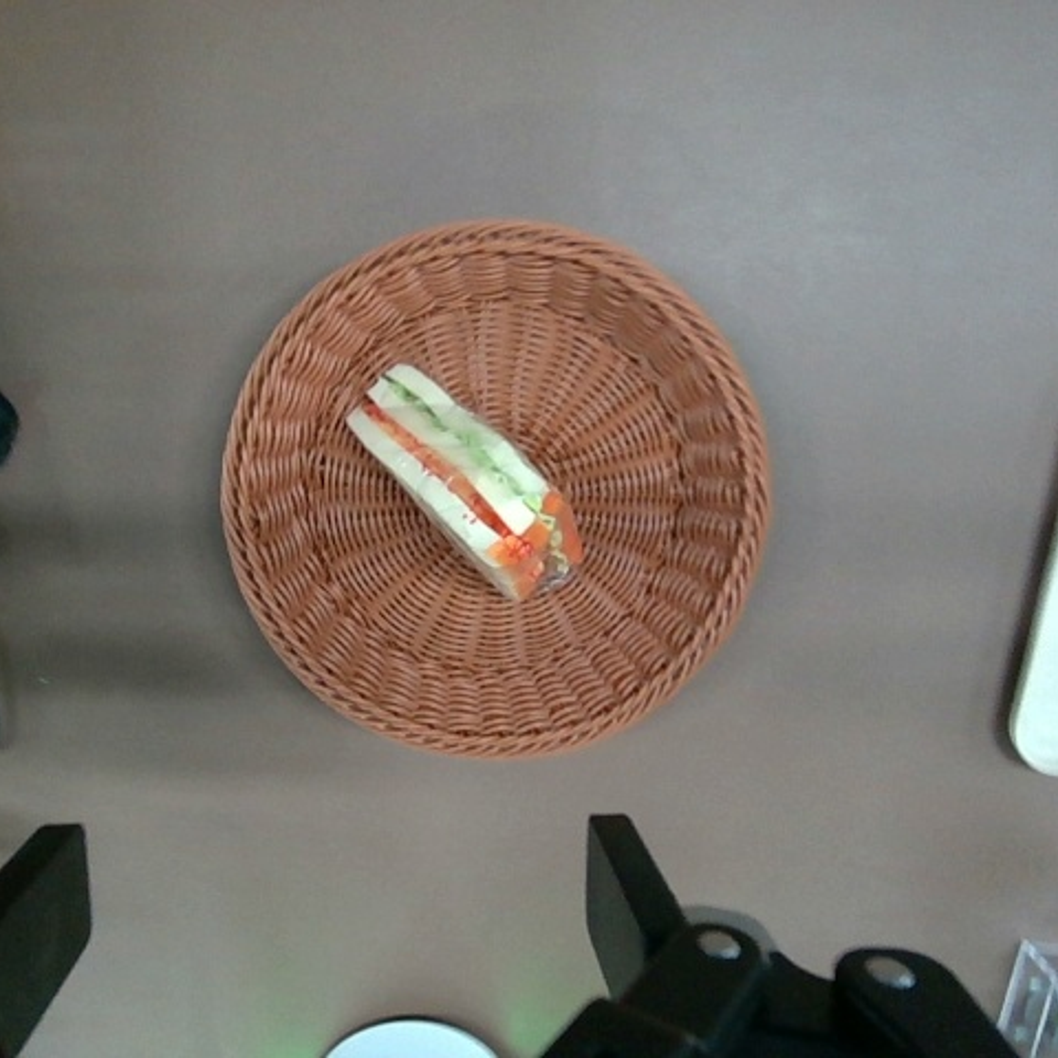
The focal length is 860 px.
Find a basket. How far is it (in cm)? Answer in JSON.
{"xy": [384, 596], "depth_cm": 51.1}
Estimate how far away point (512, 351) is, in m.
0.477
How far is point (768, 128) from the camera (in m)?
0.462
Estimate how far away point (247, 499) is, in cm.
45.8
